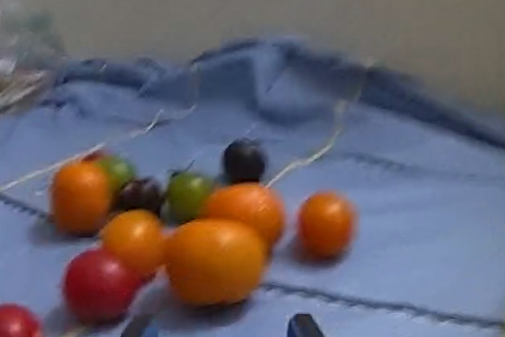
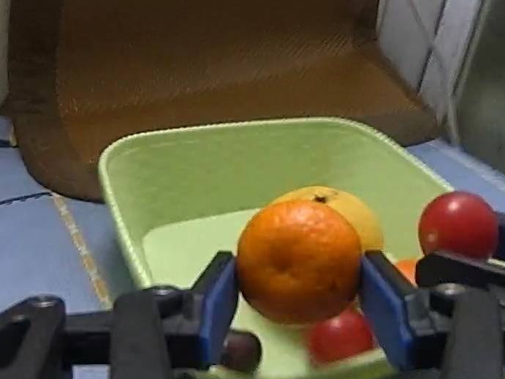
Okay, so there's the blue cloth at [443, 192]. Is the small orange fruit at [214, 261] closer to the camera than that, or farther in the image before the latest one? Closer
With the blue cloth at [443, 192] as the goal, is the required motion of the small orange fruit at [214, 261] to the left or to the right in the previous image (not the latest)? Right
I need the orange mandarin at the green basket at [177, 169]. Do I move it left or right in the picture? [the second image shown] Left
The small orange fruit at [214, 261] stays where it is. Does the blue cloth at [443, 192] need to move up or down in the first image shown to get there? Down
